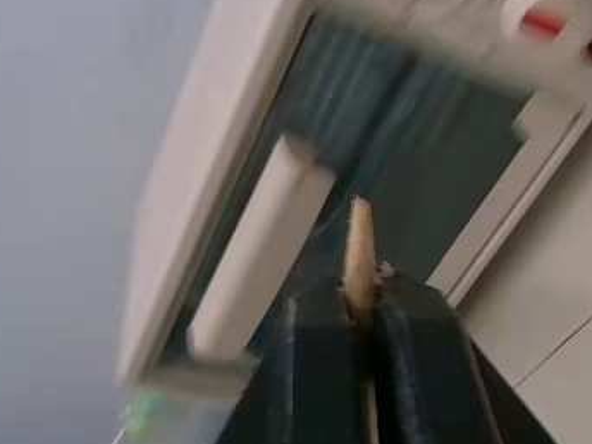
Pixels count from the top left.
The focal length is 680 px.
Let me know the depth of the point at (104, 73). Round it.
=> Looks like 69 cm.
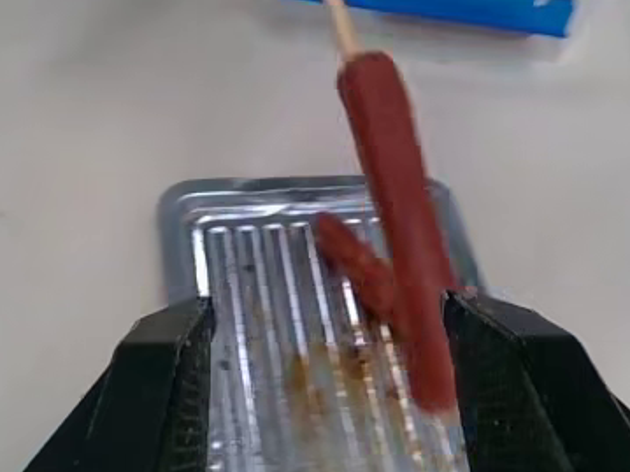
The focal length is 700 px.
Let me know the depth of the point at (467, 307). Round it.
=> Looks like 9 cm.
